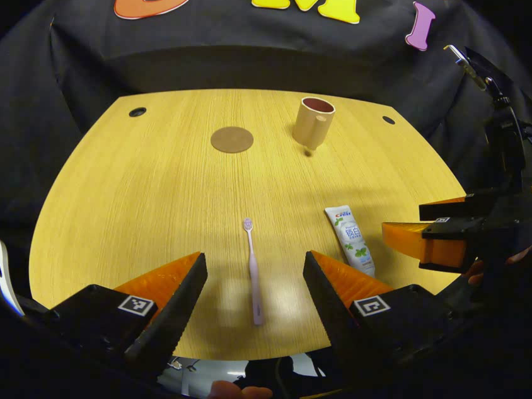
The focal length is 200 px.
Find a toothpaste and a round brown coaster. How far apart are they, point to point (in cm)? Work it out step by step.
Toothpaste: at (346, 229), depth ~ 27.4 cm
Round brown coaster: at (232, 138), depth ~ 41.5 cm
Offset in the image plane ~ 26.3 cm
Depth offset = 41.5 - 27.4 = 14.1 cm
Total distance = sqrt(offset in the image plane**2 + depth offset**2) = sqrt(26.3**2 + 14.1**2) = 29.8 cm
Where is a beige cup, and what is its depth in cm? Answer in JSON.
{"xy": [316, 111], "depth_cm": 34.2}
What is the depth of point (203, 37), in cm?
44.9
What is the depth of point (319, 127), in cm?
35.5
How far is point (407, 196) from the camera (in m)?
0.35
